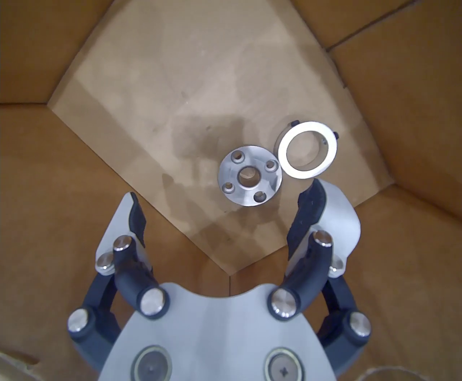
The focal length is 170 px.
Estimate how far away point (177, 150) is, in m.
0.167
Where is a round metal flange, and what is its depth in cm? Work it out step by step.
Position in the image: (258, 184)
Opposite edges: (218, 176), (282, 176)
Apparent span = 282 - 218 = 64 px
Real span ≈ 5.6 cm
Depth = focal length * real span / apparent span = 170 * 5.6 / 64 = 14.9 cm
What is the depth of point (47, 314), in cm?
8.0
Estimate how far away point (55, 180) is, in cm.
12.6
